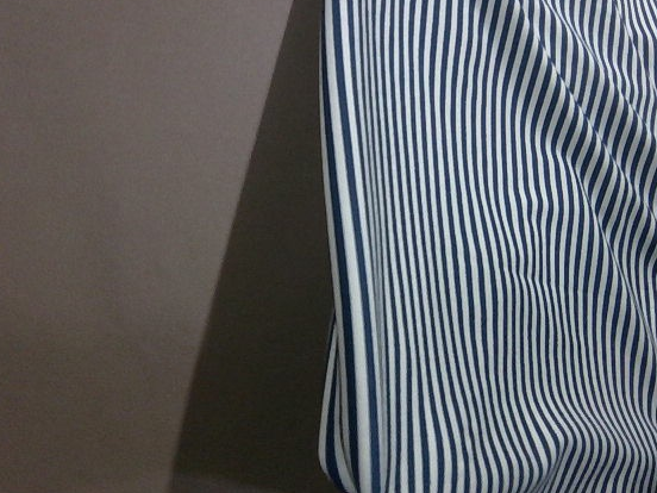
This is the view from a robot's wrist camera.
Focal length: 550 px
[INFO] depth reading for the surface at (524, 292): 27.6 centimeters.
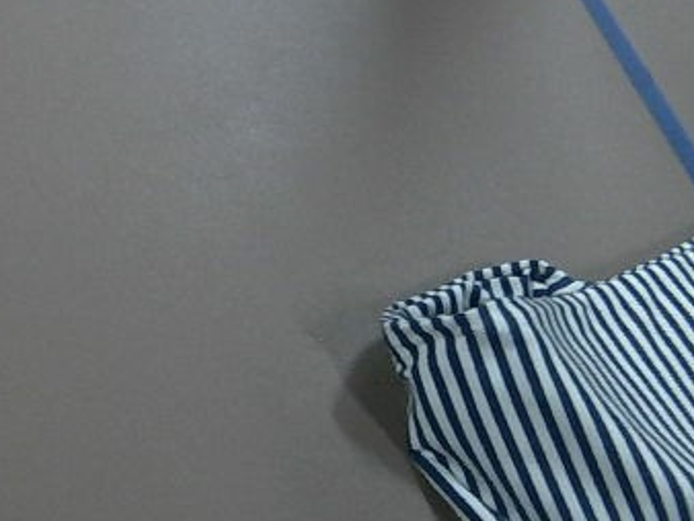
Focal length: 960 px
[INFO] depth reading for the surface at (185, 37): 34.7 centimeters.
